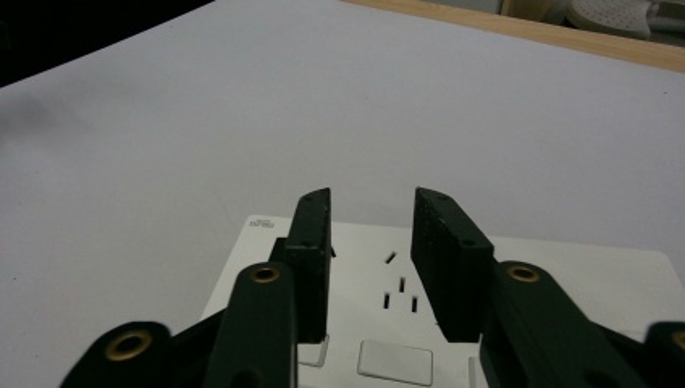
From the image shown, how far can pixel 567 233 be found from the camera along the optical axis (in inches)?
7.98

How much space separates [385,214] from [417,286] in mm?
69

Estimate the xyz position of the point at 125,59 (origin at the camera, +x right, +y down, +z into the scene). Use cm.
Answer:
(-27.3, -17.0, 43.9)

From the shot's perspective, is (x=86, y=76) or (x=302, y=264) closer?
(x=302, y=264)

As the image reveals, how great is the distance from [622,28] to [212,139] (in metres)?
1.754

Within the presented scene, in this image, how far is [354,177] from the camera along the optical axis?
25.2cm

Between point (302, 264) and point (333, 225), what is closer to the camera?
point (302, 264)

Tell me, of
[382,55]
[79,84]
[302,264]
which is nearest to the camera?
[302,264]

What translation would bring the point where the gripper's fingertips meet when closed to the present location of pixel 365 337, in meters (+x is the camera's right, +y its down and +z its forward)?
(0.002, 0.056, 0.040)

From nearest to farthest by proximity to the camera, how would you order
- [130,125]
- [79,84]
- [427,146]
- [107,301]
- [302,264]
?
[302,264], [107,301], [427,146], [130,125], [79,84]

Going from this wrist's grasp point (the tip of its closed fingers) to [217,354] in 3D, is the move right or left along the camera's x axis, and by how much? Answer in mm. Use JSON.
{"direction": "left", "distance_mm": 27}

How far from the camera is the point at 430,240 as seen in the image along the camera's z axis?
91mm

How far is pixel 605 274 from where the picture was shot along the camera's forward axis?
0.160 meters

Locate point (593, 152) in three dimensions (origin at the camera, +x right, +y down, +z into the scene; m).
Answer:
(0.176, -0.029, 0.244)

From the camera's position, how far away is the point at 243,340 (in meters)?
0.054

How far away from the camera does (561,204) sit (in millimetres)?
217

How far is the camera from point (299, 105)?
1.060ft

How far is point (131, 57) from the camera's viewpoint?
440 mm

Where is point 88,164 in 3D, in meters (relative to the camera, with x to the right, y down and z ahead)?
(-0.217, -0.025, 0.298)

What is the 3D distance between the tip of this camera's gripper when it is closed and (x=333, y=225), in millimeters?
84

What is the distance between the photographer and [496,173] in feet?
0.789

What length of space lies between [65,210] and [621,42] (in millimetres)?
538

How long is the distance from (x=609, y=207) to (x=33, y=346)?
340 mm

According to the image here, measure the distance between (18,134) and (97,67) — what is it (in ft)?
0.439

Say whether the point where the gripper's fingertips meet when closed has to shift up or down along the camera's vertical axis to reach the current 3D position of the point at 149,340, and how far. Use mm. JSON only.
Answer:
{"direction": "down", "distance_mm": 18}

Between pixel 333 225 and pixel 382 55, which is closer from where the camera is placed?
pixel 333 225

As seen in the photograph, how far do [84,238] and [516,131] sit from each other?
0.321m
